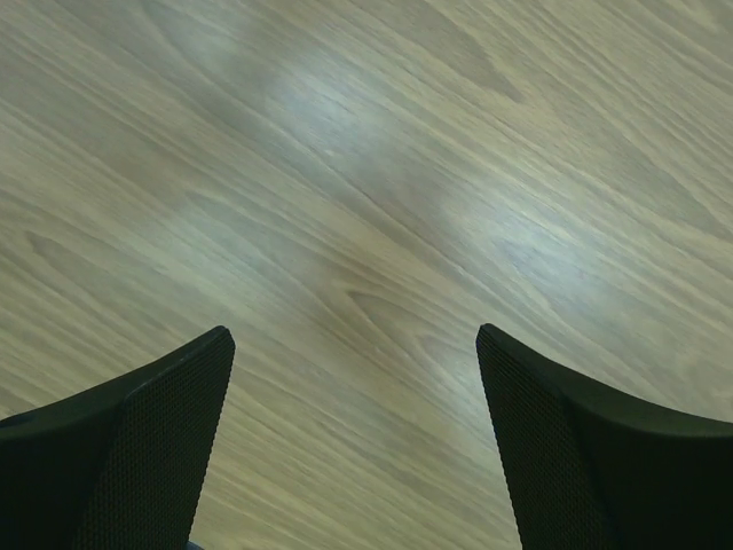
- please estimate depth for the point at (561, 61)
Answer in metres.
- 0.219 meters
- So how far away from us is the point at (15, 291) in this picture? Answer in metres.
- 0.242 meters
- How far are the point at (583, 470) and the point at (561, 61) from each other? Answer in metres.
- 0.206 meters
